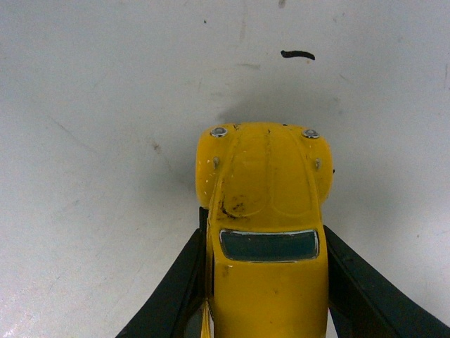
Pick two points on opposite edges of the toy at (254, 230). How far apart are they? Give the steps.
Physical size ~ 3.5 cm
Endpoints: (206, 230), (323, 230)
Apparent size = 323 - 206 = 117 px
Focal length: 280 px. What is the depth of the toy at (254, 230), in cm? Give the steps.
Depth = focal length * physical size / apparent size = 280 * 3.5 / 117 = 8.4 cm
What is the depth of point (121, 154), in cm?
10.5
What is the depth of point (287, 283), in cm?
7.4
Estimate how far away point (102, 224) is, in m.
0.107
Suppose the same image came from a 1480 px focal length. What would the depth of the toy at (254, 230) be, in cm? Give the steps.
Depth = focal length * physical size / apparent size = 1480 * 3.5 / 117 = 44.3 cm
